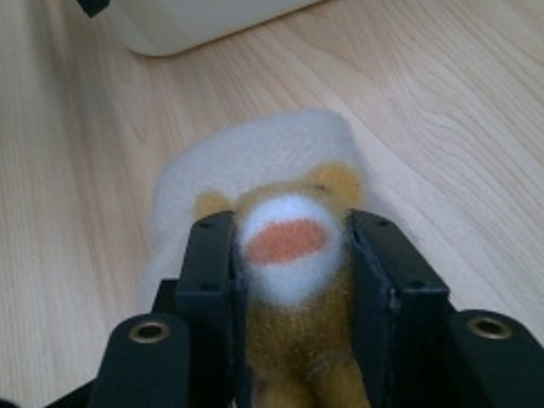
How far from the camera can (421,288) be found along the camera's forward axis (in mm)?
74

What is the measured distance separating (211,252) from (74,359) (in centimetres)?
15.9

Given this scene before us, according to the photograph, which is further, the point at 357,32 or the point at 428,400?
the point at 357,32

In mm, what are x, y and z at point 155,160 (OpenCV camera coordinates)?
(-63, -24, 261)

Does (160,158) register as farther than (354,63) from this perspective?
No

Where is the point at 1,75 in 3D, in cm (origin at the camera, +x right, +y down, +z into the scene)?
(-17.2, -8.2, 30.1)

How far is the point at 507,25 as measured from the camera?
0.948ft

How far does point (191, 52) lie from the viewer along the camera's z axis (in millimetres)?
297

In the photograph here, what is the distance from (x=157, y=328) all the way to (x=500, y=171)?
0.218 meters

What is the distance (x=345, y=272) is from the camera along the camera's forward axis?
9.4 cm

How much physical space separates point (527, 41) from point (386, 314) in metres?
0.265

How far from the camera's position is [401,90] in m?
0.271

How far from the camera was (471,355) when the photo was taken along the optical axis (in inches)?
2.53

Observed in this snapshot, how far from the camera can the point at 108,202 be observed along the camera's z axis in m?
0.250

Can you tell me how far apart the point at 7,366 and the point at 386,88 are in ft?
0.775

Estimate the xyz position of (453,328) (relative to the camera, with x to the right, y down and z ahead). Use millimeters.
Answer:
(26, 18, 70)

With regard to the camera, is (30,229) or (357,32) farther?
(357,32)

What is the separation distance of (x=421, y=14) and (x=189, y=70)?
14.3 centimetres

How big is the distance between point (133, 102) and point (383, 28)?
0.155 meters

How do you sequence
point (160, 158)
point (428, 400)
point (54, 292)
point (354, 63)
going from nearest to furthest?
point (428, 400), point (54, 292), point (160, 158), point (354, 63)

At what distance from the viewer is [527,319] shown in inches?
8.22

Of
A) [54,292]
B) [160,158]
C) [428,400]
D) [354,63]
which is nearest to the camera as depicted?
[428,400]

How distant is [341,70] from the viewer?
28.1 cm
